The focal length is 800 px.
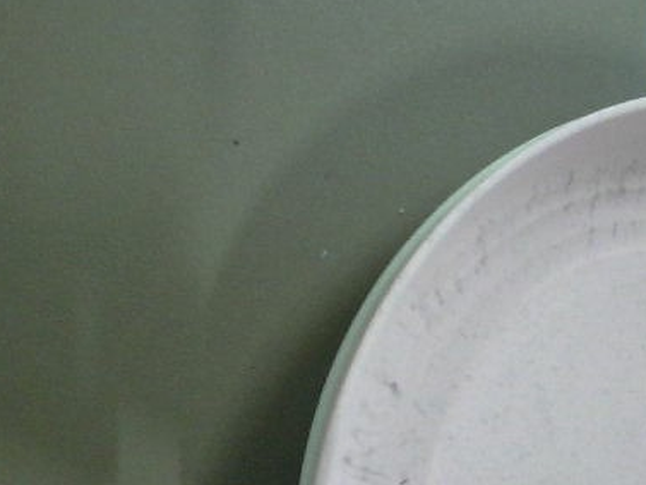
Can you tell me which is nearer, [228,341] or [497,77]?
[228,341]

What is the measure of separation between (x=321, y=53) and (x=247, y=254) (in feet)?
0.199

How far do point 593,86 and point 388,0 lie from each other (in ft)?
0.236

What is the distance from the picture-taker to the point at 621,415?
0.738 ft

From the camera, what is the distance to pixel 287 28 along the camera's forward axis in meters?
0.222

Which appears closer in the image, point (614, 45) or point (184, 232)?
point (184, 232)

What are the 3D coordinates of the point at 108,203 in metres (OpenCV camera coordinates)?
(-0.056, -0.010, 0.206)

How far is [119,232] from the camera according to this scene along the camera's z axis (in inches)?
8.15

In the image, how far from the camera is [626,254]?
0.751 feet

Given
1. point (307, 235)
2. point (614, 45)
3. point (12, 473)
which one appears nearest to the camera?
point (12, 473)

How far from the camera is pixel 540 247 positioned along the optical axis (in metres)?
0.216

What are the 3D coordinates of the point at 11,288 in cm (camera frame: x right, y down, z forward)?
(-7.9, 1.2, 20.0)

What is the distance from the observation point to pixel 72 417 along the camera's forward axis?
20.3 cm

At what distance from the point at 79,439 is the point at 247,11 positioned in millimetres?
123

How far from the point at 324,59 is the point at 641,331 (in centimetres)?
11.7

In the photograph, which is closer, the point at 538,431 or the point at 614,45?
the point at 538,431

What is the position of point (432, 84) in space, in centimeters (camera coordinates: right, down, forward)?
(3.2, -4.7, 23.5)

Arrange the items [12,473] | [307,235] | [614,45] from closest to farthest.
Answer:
[12,473] < [307,235] < [614,45]

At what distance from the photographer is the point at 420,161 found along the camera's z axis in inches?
9.17

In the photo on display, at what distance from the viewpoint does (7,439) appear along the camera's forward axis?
19.8cm

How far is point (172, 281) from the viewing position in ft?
0.691

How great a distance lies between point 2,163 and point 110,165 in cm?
2.7

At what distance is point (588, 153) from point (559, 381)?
0.062m
